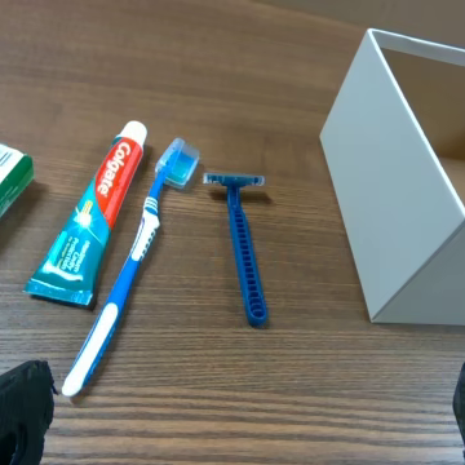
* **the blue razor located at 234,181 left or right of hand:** left
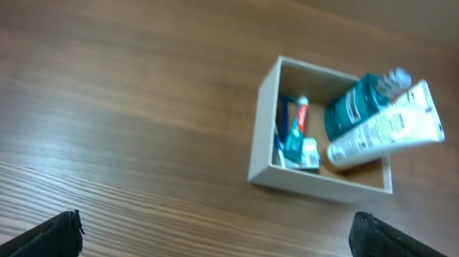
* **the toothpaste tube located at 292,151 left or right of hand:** right
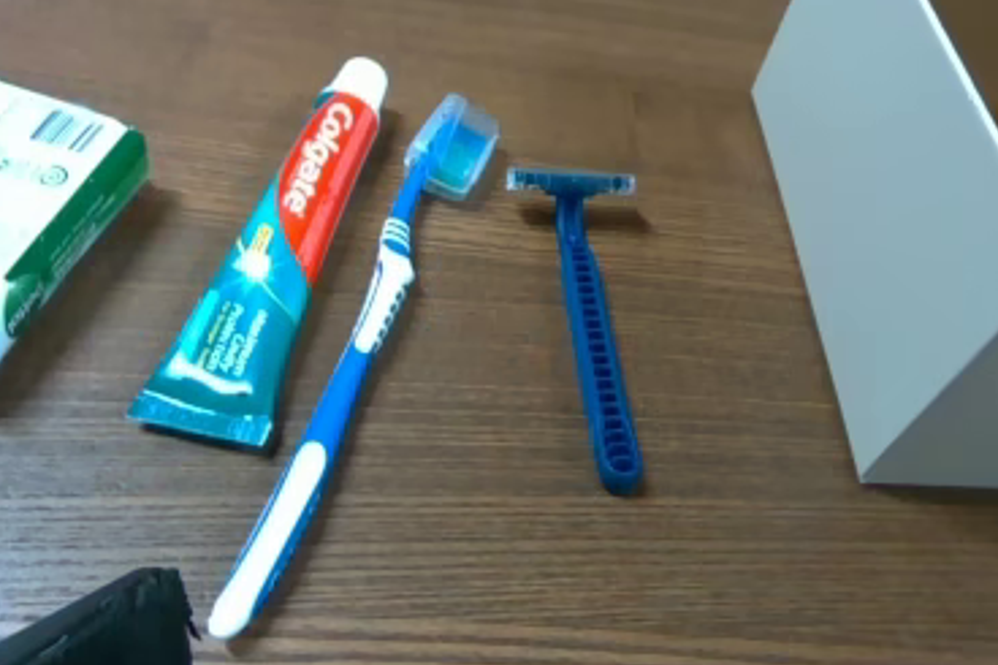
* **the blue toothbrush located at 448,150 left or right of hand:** left
